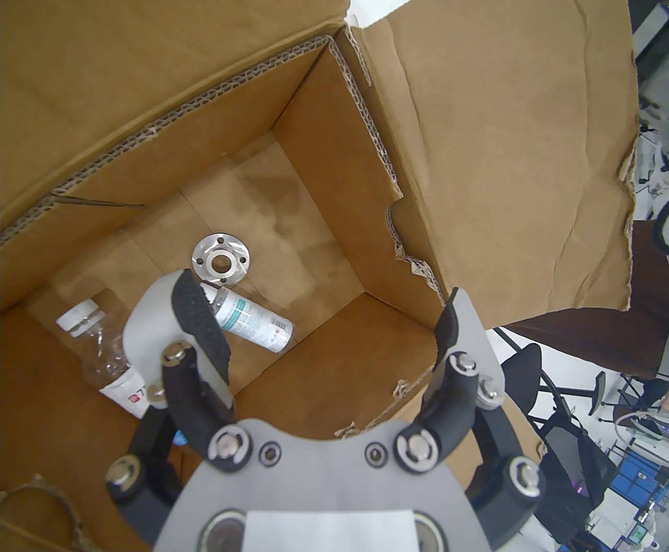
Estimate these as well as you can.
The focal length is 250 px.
Q1. Give me the range from the camera to the surface at [206, 325]. [millimetres] Use a full sentence.
A1. The camera is separated from the surface at [206, 325] by 102 mm.

Q2. How far off is the small white bottle at [250, 321] from whoever took this picture in millimetres? Use a full sentence.
A2. The small white bottle at [250, 321] has a depth from the camera of 257 mm.

Q3. Is the open cardboard box at [335, 156] further away from the camera than the metal flange at [219, 260]? (yes/no)
A3. no

Q4. Tell me if the surface at [438, 177] is beyond 320 mm from the camera. (yes/no)
A4. no

